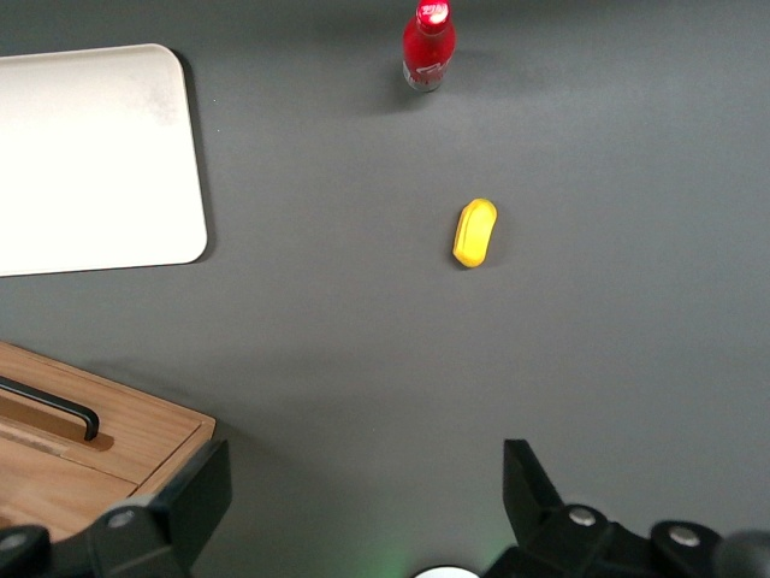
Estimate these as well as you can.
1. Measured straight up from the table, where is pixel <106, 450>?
roughly 126 mm
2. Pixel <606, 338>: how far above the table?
roughly 0 mm
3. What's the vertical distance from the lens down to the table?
roughly 597 mm
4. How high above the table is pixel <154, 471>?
roughly 136 mm
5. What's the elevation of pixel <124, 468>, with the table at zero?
roughly 145 mm
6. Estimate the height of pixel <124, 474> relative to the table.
roughly 153 mm
